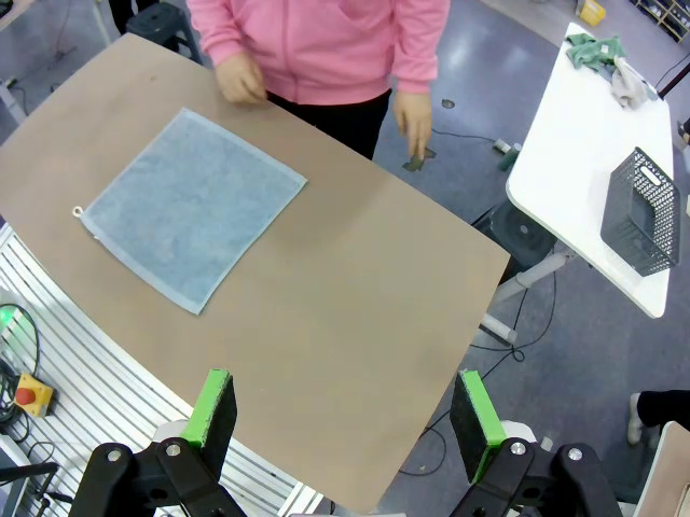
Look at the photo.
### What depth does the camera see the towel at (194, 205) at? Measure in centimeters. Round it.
72 centimeters

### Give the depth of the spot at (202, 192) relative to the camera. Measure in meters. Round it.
0.73 meters

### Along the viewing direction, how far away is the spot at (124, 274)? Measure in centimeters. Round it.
65 centimeters

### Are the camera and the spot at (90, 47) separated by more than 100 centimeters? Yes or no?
Yes

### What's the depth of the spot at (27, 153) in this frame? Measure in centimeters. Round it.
70 centimeters

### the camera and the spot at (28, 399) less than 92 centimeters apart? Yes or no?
Yes

